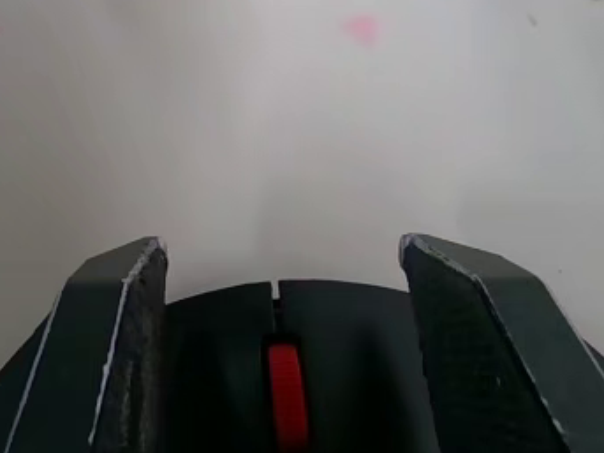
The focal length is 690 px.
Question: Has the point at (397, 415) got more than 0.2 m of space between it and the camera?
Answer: Nope.

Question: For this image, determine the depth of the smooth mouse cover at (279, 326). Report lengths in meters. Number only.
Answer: 0.106

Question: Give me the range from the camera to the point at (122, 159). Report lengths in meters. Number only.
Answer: 0.136

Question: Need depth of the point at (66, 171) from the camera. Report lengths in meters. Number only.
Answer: 0.135

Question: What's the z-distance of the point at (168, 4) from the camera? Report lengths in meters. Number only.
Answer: 0.150

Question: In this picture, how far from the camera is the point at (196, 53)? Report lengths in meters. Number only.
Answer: 0.146

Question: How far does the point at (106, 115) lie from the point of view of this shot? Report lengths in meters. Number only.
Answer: 0.139

